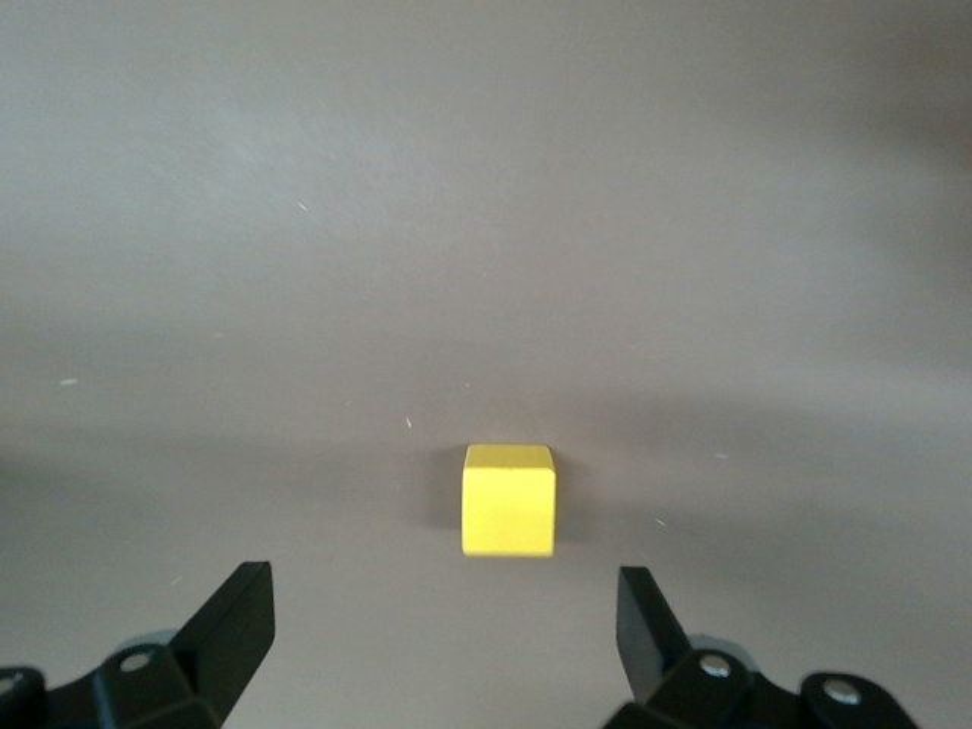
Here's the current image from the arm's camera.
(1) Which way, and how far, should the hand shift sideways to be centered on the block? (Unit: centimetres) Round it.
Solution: The sideways correction needed to align the end effector with the block is 2 centimeters right.
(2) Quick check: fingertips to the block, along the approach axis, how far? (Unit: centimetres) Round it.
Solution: Looking down the gripper's axis, the fingertips are behind the block by 14 centimeters.
